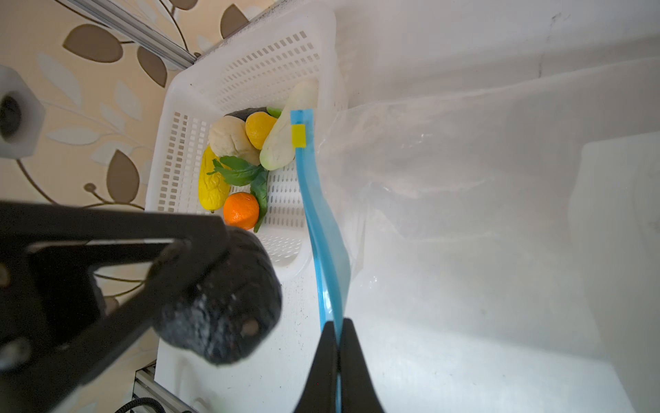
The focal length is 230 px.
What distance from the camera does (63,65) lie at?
45.5cm

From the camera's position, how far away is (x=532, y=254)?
0.201 meters

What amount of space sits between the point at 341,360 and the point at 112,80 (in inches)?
29.05

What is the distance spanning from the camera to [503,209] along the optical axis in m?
0.216

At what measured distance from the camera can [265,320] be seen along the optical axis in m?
0.106

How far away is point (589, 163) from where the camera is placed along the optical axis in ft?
0.625

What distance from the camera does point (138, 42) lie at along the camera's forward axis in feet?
1.835

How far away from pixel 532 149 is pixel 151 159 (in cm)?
73.6

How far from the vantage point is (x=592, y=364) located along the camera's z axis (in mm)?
174

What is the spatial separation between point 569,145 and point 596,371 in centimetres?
16.6

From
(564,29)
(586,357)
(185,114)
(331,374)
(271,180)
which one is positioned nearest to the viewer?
(331,374)

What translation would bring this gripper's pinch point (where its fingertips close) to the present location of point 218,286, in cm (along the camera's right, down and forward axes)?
(-5.1, -1.6, 0.5)

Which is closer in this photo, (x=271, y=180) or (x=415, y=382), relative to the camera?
(x=415, y=382)

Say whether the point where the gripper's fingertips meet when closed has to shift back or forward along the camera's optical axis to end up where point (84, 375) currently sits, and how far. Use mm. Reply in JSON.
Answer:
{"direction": "back", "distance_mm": 27}

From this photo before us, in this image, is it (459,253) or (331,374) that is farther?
(459,253)

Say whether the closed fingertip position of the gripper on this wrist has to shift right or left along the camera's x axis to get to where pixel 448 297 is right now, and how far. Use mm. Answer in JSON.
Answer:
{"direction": "right", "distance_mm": 109}

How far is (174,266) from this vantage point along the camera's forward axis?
0.304 ft

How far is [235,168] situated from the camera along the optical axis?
0.347 metres

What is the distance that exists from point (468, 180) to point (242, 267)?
0.730ft

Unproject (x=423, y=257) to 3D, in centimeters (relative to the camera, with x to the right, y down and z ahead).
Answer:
(9.1, 5.7, 24.6)

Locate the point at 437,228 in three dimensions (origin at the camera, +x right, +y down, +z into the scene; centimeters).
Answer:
(10.4, 2.7, 24.3)

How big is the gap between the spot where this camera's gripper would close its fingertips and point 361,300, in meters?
0.193

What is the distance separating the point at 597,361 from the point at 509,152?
6.55 inches

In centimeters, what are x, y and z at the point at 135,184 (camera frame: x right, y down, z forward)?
(-47.6, -3.4, 54.1)

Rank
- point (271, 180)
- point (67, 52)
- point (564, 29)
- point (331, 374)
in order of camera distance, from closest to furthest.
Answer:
point (331, 374), point (564, 29), point (271, 180), point (67, 52)

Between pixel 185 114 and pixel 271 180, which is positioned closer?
pixel 271 180

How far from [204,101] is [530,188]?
0.494 metres
